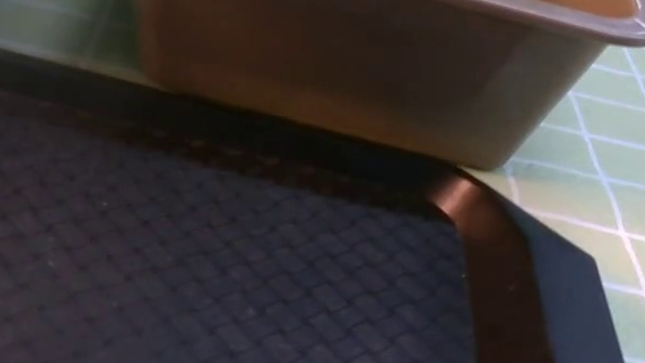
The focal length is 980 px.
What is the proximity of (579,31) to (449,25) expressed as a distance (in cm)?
4.6

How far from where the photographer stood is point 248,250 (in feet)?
1.10

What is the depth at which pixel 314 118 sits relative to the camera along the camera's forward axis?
40.8 centimetres

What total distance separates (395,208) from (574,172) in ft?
0.36

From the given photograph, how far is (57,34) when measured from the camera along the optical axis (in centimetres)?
41.9

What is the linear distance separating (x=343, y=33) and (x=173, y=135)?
0.08m

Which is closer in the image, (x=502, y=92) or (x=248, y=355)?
(x=248, y=355)

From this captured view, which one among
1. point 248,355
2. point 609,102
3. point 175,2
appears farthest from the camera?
point 609,102

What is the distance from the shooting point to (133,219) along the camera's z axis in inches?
13.19

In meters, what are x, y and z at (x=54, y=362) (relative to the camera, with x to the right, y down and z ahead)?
(-0.076, 0.051, 0.278)

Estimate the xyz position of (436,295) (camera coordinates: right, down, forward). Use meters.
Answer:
(0.040, 0.040, 0.342)

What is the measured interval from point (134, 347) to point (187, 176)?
0.287ft

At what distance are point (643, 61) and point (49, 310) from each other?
15.22 inches

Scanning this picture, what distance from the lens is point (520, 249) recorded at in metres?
0.35

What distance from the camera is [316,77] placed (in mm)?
389

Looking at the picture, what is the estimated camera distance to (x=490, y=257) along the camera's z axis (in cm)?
36.0

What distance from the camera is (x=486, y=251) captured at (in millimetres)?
364

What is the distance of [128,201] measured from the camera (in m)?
0.34

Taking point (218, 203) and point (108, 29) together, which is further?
point (108, 29)

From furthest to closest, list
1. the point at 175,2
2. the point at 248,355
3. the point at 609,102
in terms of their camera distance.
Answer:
1. the point at 609,102
2. the point at 175,2
3. the point at 248,355

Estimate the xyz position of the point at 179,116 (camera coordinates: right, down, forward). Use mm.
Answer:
(-56, -25, 383)

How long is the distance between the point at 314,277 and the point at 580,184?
0.16 meters

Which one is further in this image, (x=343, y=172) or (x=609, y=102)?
(x=609, y=102)
